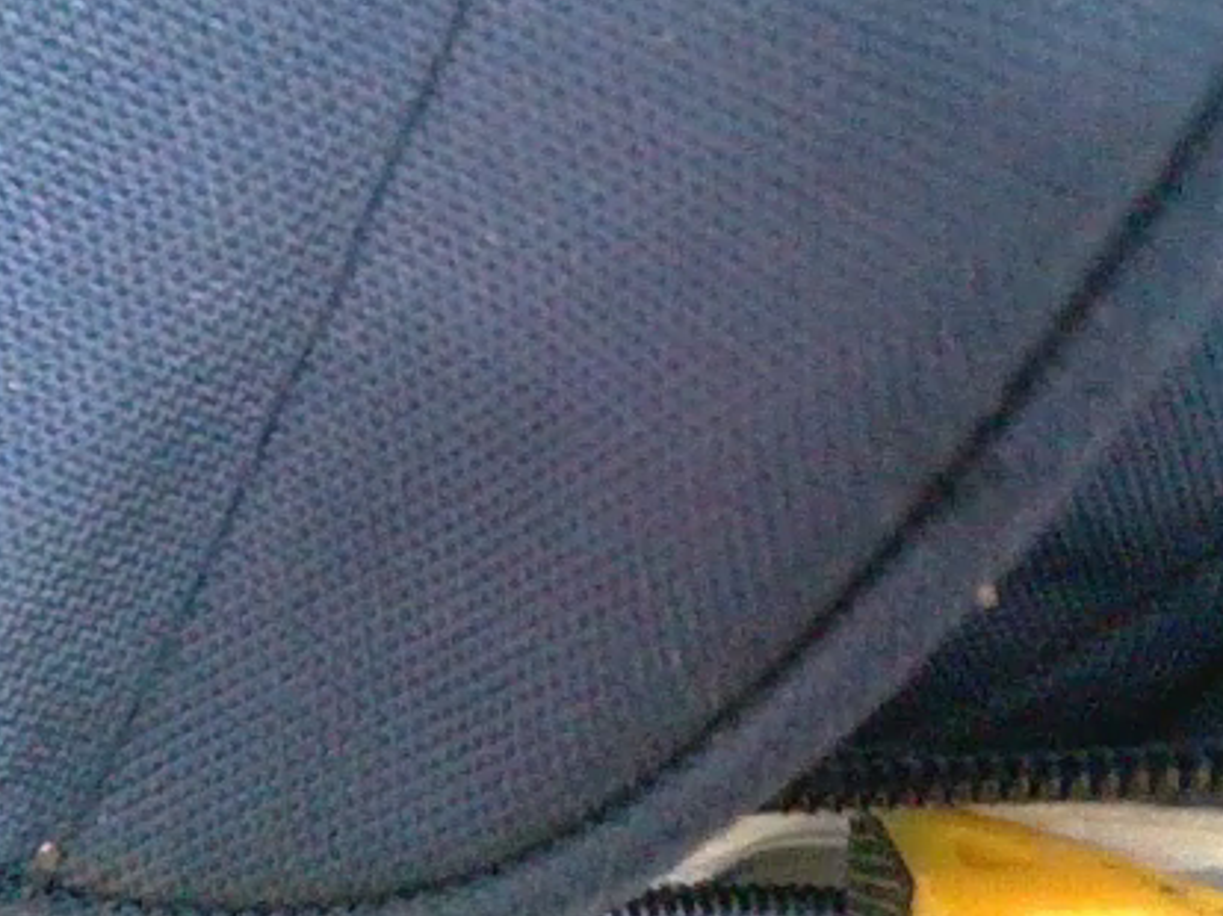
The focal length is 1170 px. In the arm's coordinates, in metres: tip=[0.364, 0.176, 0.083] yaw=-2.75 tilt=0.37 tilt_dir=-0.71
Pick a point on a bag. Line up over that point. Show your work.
Bag: pixel (601, 285)
Going straight down, the gripper lands at: (667, 852)
Gap right in the image ≈ 0.002 m
Gap up in the image ≈ 0.046 m
Image right, in the arm's axes = (cos(yaw), sin(yaw)) = (cos(-2.75), sin(-2.75)) = (-0.924, -0.382)
Image up, in the arm's axes = (-sin(yaw), cos(yaw)) = (0.382, -0.924)
Move = gap right × image right + gap up × image up = 0.002 × (-0.924, -0.382) + 0.046 × (0.382, -0.924) = (0.016, -0.043) m
New position = tip + move = (0.364, 0.176) + (0.016, -0.043) = (0.380, 0.133) m
Length of the move = √(0.016² + (-0.043)²) = 0.046 m
Lined up before the move (within 0.02 m)? 0.046 ≥ 0.02, so no
